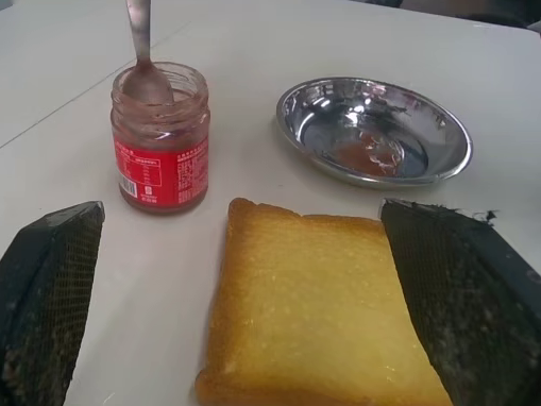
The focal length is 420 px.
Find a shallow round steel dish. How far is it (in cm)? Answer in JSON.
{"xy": [372, 134], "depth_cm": 32.7}
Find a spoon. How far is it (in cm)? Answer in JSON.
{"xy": [146, 84], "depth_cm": 22.9}
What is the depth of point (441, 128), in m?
0.312
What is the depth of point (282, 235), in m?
0.223
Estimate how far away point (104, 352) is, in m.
0.193
